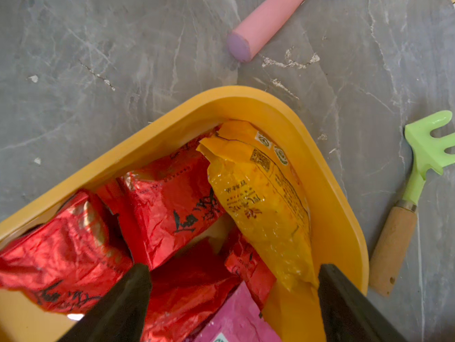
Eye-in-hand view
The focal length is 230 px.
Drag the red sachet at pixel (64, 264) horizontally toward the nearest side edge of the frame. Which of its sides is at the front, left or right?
left
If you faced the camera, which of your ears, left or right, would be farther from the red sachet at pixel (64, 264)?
left
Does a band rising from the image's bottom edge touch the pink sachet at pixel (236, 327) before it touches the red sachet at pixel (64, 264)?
yes
